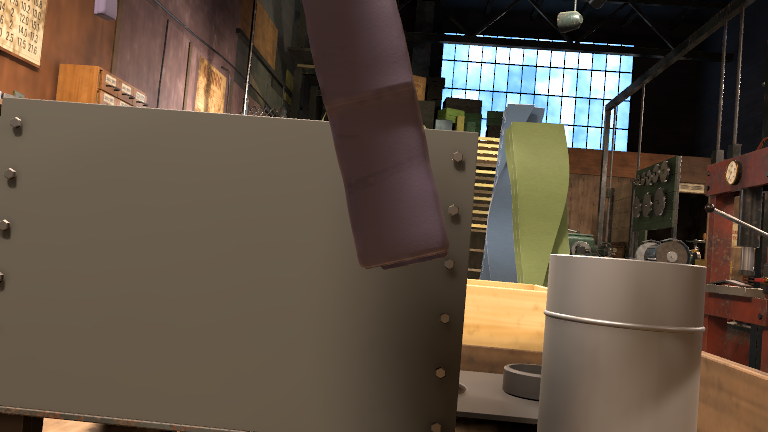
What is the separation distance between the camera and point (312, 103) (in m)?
10.952

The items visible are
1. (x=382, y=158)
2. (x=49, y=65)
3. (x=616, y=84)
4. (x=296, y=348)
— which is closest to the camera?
(x=382, y=158)

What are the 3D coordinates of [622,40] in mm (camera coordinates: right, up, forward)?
(4424, 3255, 12791)

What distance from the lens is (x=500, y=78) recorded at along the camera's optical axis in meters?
12.910

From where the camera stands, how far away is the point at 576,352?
34.3 centimetres

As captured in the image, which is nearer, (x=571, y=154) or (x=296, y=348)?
(x=296, y=348)

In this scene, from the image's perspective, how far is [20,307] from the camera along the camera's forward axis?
0.370 m

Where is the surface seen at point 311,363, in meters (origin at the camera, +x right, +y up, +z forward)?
(-0.038, -0.077, 0.360)

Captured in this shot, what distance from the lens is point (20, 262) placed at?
371mm

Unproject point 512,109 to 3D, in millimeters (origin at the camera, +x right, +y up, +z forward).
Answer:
(330, 273, 1769)

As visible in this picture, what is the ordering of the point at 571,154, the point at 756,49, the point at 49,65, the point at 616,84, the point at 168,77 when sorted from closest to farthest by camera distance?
the point at 49,65
the point at 168,77
the point at 571,154
the point at 756,49
the point at 616,84

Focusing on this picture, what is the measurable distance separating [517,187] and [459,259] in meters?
1.044

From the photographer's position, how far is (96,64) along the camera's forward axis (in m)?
4.165

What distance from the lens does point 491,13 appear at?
12.954 m

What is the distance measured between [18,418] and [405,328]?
21.5 cm

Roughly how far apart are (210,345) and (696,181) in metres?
9.864

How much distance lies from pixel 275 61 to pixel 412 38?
349.4cm

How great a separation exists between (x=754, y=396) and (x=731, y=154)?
449.3 cm

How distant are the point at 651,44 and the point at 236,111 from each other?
8792mm

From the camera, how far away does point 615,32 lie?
42.016 feet

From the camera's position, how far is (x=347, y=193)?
187mm

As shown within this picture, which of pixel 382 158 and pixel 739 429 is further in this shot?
pixel 739 429

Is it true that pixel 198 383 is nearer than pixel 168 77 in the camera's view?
Yes
